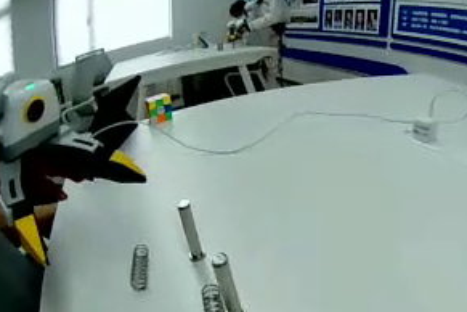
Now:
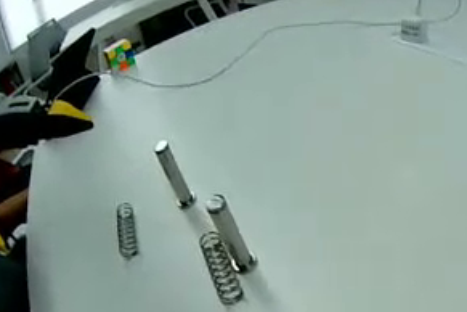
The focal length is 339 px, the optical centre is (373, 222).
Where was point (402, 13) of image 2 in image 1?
[416, 112]
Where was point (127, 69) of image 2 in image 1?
[164, 123]
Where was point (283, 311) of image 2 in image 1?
out of view
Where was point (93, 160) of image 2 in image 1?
[121, 199]
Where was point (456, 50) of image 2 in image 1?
[462, 152]
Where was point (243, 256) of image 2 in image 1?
[235, 309]
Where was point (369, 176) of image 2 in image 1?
[358, 260]
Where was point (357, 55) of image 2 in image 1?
[370, 149]
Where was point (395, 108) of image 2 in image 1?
[393, 203]
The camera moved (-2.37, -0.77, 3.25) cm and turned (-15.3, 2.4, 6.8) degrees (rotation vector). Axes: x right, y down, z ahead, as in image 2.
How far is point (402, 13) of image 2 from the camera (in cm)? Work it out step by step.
Same point in image 1: (416, 112)
Lens distortion: too large to triangulate
Depth ≈ 59.4 cm
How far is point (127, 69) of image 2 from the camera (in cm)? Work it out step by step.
Same point in image 1: (164, 123)
Lens distortion: too large to triangulate
Depth ≈ 49.5 cm
